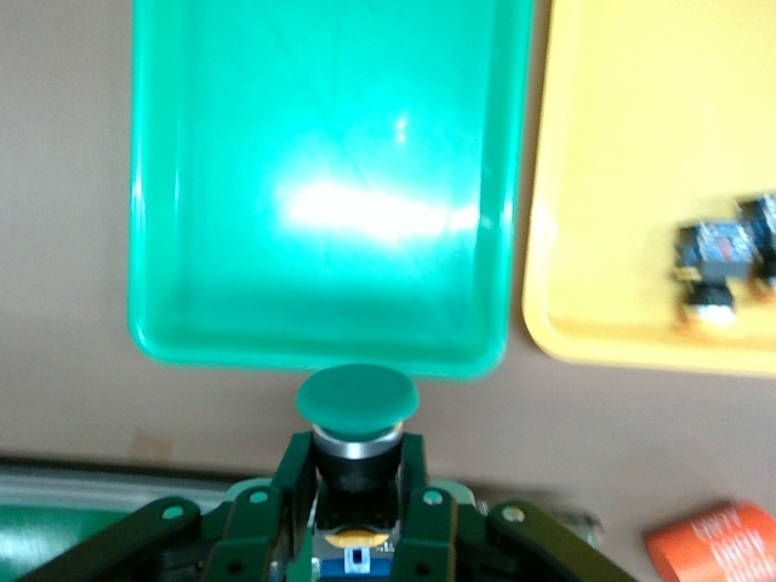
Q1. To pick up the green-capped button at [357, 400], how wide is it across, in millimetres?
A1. Around 39 millimetres across.

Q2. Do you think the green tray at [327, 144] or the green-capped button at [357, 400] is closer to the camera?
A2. Should be the green-capped button.

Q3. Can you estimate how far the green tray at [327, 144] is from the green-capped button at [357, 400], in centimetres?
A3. It's about 22.3 centimetres.

